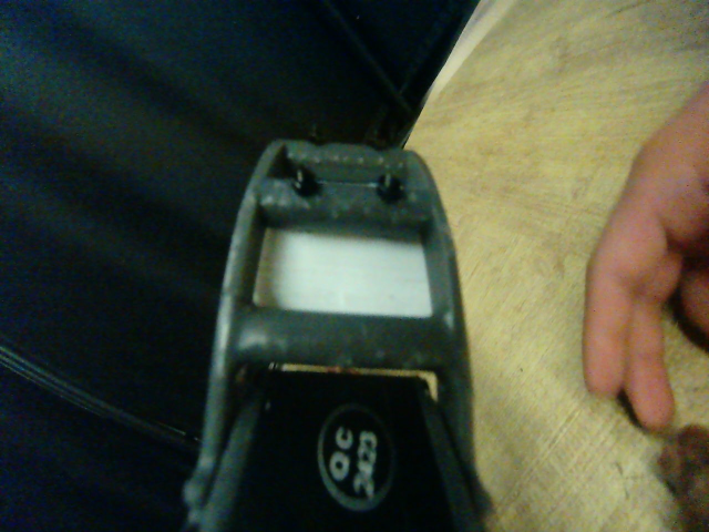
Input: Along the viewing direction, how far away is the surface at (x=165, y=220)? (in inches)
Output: 19.4
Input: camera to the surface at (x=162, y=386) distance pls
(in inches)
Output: 20.5
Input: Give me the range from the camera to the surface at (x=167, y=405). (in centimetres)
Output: 52.6
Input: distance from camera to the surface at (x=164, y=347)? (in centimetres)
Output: 51.4
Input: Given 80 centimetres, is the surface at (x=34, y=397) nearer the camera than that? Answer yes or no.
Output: Yes
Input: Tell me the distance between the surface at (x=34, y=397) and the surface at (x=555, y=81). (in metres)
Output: 0.807
